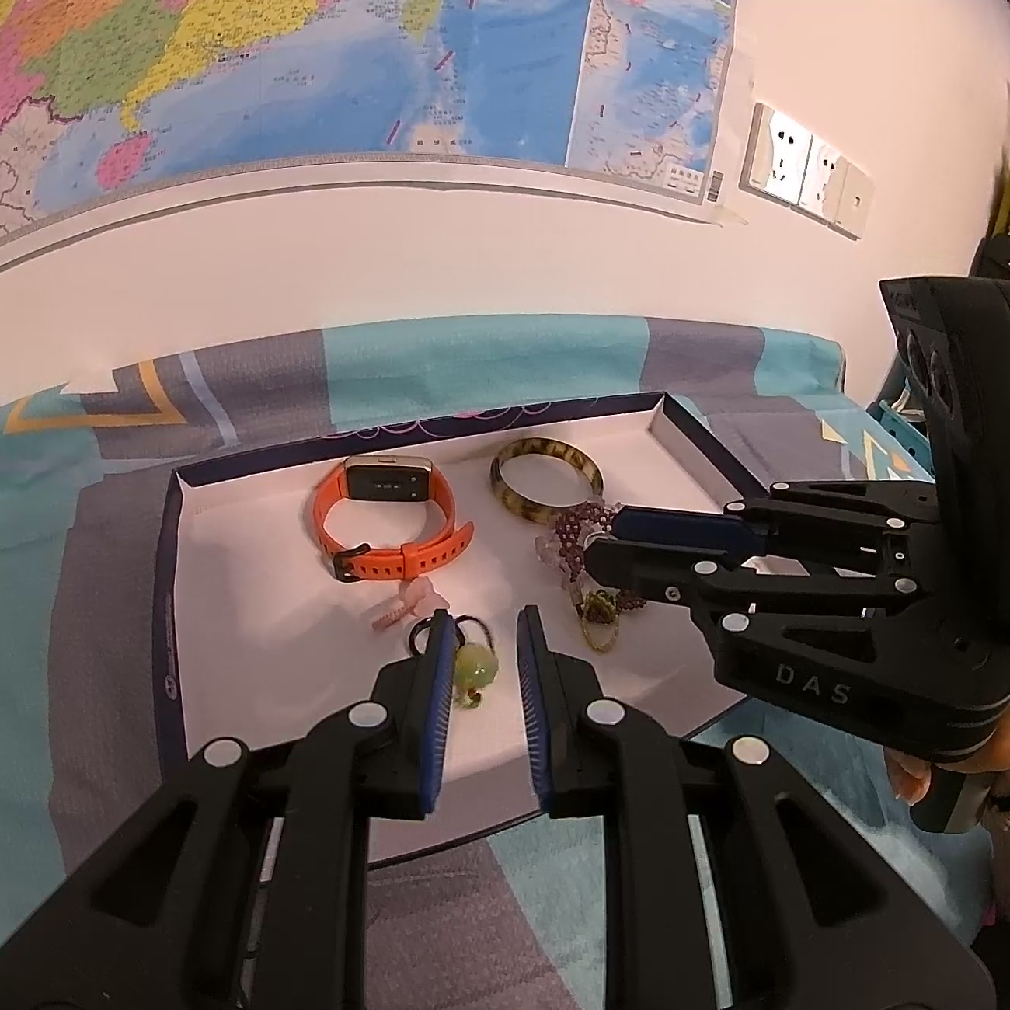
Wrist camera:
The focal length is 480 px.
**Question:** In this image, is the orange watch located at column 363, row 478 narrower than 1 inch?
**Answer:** Nope

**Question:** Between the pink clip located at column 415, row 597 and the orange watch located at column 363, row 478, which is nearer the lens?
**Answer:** The pink clip

